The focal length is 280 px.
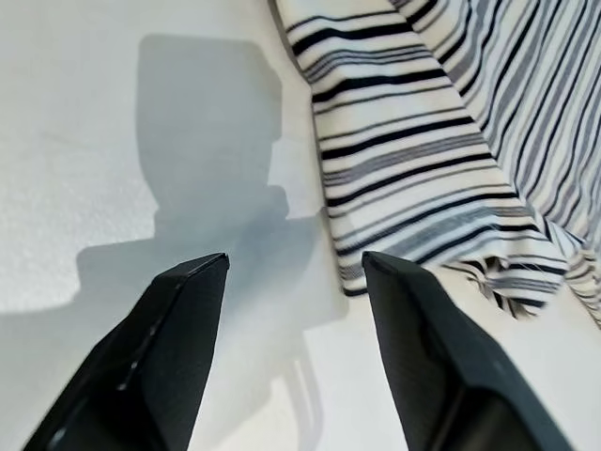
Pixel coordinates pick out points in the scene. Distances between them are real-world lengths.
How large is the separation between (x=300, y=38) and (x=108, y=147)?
0.09 meters

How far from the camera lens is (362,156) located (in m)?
0.13

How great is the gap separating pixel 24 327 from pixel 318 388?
120 millimetres

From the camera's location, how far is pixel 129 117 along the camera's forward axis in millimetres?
102

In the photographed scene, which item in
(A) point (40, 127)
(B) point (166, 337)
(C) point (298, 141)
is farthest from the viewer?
(C) point (298, 141)

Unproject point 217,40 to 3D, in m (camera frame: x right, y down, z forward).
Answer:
(-0.032, -0.080, 0.113)

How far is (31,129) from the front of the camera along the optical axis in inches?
3.54

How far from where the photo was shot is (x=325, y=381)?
0.470 feet

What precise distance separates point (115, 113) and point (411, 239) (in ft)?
0.45

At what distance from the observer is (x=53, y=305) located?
94 millimetres

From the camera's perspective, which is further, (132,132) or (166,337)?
(132,132)

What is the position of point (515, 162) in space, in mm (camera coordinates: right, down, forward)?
(141, -53, 185)

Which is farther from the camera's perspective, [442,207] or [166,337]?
[442,207]

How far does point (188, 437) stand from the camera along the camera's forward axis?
73mm

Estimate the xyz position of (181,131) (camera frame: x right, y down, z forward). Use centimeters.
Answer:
(-4.5, -4.3, 11.0)

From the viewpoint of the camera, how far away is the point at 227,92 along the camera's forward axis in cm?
11.6

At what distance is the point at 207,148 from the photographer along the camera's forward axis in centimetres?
11.4

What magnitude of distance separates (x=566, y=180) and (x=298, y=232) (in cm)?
21.1

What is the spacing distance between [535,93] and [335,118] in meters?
0.14

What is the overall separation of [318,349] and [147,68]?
5.44 inches

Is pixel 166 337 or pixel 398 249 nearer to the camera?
pixel 166 337

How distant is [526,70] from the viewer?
170 mm

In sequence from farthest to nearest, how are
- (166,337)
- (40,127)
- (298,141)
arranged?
(298,141), (40,127), (166,337)
